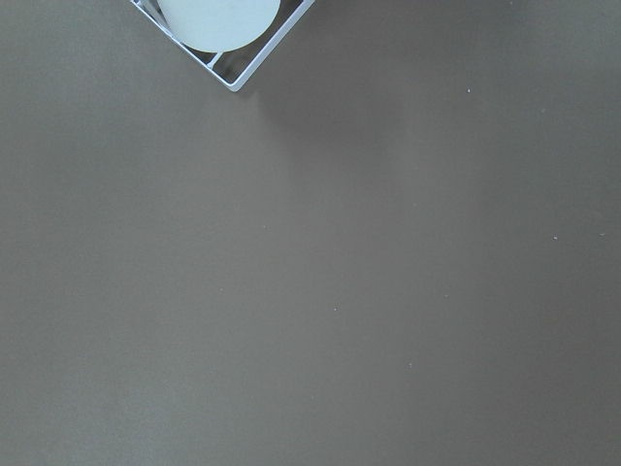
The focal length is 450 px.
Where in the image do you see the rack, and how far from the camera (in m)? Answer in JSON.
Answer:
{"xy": [233, 68], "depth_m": 0.364}

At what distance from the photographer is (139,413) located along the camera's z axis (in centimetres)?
37.0

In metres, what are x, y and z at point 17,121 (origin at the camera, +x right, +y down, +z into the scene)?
(-0.246, -0.096, 0.377)

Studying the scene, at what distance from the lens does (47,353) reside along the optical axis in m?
0.375

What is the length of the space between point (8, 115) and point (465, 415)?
1.470ft

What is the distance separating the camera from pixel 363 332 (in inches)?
14.16

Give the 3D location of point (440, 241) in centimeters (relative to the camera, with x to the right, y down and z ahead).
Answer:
(10.2, 0.4, 35.6)

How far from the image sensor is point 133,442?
37.0 cm

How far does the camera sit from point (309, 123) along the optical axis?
36.3 centimetres

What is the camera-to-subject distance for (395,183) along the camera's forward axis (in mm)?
359

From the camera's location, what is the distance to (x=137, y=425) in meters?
0.370

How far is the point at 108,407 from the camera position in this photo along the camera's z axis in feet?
1.219

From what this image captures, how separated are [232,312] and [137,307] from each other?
0.079 metres

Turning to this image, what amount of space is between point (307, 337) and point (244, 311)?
2.17 inches

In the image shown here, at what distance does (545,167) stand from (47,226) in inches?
15.99
